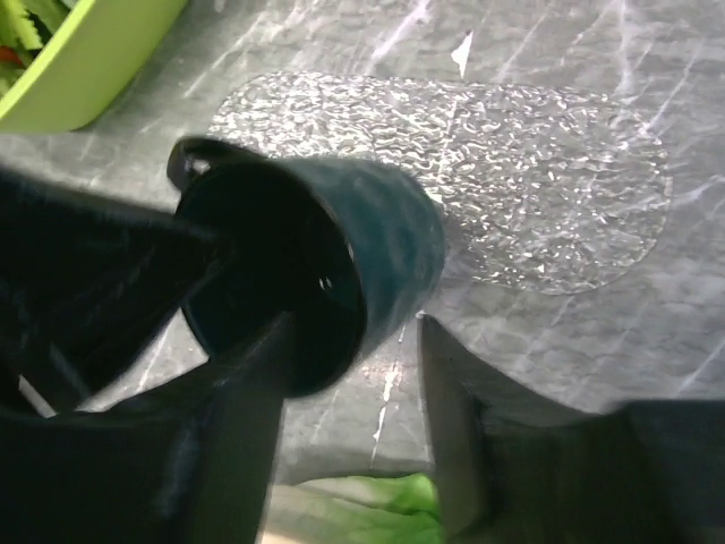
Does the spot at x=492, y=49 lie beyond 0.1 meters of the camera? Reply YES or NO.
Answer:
YES
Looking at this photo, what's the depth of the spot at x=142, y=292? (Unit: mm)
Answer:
152
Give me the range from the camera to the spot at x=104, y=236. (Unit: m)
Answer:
0.140
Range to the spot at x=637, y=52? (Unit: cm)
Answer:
24.5
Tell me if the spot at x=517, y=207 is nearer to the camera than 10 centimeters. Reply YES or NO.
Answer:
NO
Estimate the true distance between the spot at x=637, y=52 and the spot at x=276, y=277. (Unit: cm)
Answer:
23.2
